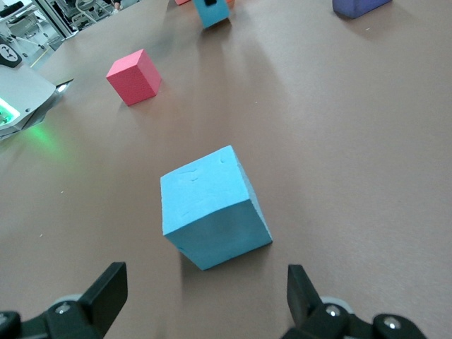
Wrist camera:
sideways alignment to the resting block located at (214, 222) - 0.2 centimeters to the right.
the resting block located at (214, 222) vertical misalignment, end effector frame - 2.3 centimeters up.
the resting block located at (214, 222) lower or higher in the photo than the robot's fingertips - Higher.
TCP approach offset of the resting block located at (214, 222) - 2.2 centimeters.
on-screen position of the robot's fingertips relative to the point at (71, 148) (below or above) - Below.
